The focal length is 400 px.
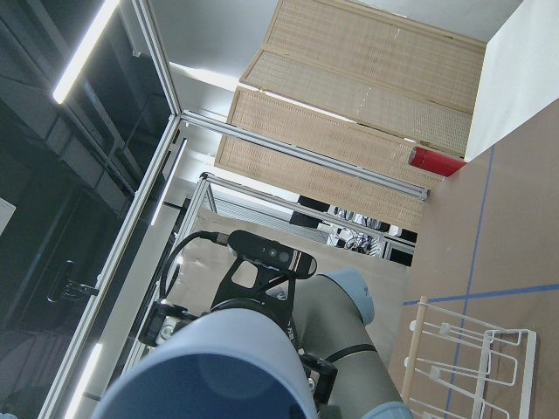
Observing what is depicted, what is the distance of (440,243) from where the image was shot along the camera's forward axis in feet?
3.851

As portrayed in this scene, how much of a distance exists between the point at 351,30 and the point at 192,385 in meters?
2.269

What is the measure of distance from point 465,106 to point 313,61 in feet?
2.665

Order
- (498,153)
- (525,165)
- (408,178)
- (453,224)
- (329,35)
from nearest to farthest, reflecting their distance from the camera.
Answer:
(525,165) < (498,153) < (453,224) < (408,178) < (329,35)

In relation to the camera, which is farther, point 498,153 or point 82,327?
point 82,327

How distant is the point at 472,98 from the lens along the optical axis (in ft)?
6.790

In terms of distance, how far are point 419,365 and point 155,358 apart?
1.062 m

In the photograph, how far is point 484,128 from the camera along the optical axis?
1351mm

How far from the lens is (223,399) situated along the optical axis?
21.6 centimetres

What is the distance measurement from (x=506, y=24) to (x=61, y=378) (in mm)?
1842

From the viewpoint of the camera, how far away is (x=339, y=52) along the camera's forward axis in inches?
83.29

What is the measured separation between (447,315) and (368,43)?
1.631 metres

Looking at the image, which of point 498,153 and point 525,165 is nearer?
point 525,165

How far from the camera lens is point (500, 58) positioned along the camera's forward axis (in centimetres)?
140.1

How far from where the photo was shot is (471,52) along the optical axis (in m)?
2.172

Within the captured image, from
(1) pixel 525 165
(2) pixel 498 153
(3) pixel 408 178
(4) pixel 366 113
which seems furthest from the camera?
(4) pixel 366 113

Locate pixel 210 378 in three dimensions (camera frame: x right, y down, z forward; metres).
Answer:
(-0.036, 0.090, 0.214)

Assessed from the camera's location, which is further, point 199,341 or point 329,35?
point 329,35

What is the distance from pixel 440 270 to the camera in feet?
3.660

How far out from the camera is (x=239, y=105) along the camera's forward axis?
1.924 metres

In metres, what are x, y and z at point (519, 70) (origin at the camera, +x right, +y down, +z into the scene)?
(0.732, -0.422, 1.227)

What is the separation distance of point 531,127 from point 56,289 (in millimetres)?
1279

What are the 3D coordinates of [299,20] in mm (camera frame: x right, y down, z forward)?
(105, -1010, 2166)
